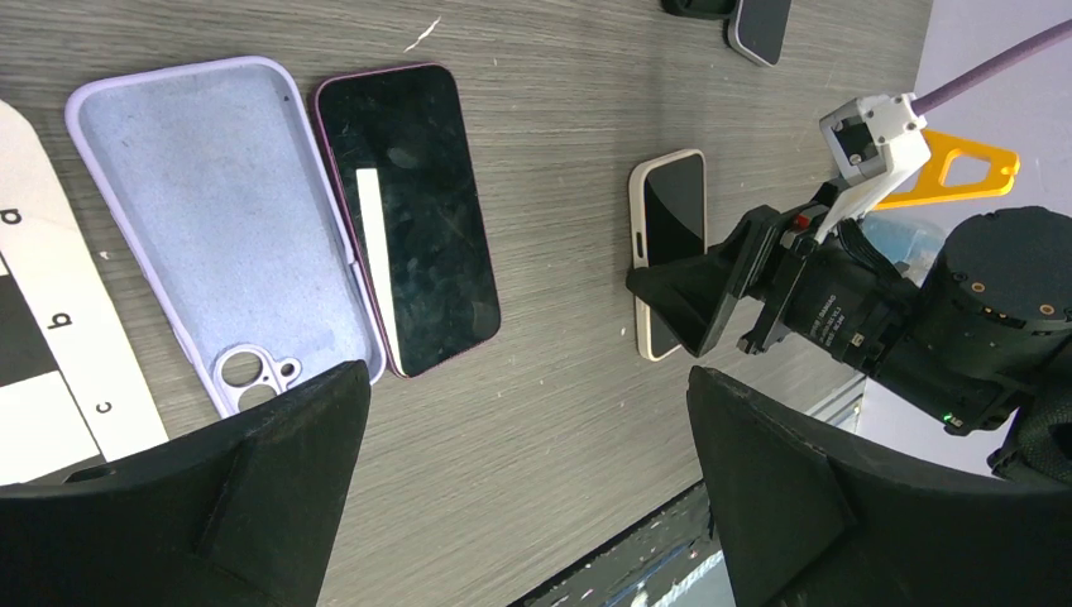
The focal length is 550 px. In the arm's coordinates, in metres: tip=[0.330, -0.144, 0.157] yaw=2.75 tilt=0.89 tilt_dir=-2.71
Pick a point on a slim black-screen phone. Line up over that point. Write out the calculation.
Slim black-screen phone: pixel (388, 113)
Going straight down, the gripper lands at: (334, 284)
Gap right in the picture ≈ 0.029 m
Gap up in the picture ≈ 0.076 m
Picture right, in the arm's axes = (cos(yaw), sin(yaw)) = (cos(2.75), sin(2.75)) = (-0.924, 0.382)
Picture up, in the arm's axes = (-sin(yaw), cos(yaw)) = (-0.382, -0.924)
Move = gap right × picture right + gap up × picture up = 0.029 × (-0.924, 0.382) + 0.076 × (-0.382, -0.924) = (-0.056, -0.059) m
Goal = tip + move = (0.330, -0.144) + (-0.056, -0.059) = (0.274, -0.203) m
Distance to move = √((-0.056)² + (-0.059)²) = 0.081 m
Lined up already (within 0.02 m)? 0.081 ≥ 0.02, so no
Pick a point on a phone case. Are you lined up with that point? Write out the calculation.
Phone case: pixel (191, 133)
Going straight down, the gripper lands at: (334, 284)
Gap right in the picture ≈ -0.049 m
Gap up in the picture ≈ 0.066 m
Picture right, in the arm's axes = (cos(yaw), sin(yaw)) = (cos(2.75), sin(2.75)) = (-0.924, 0.382)
Picture up, in the arm's axes = (-sin(yaw), cos(yaw)) = (-0.382, -0.924)
Move = gap right × picture right + gap up × picture up = -0.049 × (-0.924, 0.382) + 0.066 × (-0.382, -0.924) = (0.020, -0.080) m
Goal = tip + move = (0.330, -0.144) + (0.020, -0.080) = (0.350, -0.224) m
Distance to move = √(0.020² + (-0.080)²) = 0.082 m
Lined up (within 0.02 m)? 0.082 ≥ 0.02, so no
